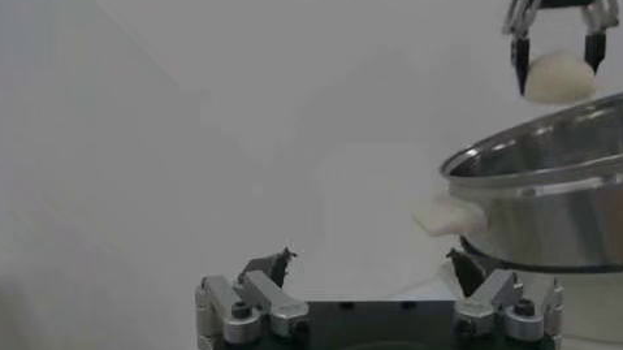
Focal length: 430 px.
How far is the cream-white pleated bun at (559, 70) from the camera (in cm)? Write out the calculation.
True size ≈ 5.1 cm
Edges: (559, 51), (559, 103)
Size in the image = 103 - 51 = 52 px
Distance from the camera = focal length · true size / size in the image = 430 · 5.1 / 52 = 42.2 cm
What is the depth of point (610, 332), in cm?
27.1
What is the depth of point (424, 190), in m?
0.694
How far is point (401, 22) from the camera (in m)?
0.656
